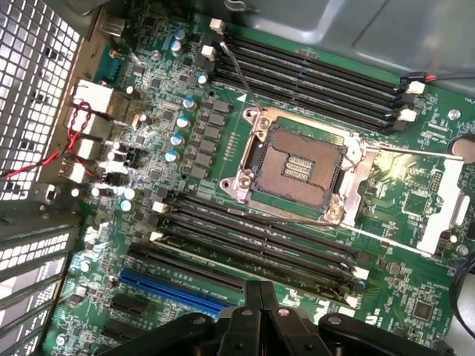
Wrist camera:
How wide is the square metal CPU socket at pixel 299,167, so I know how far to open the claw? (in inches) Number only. 2.3
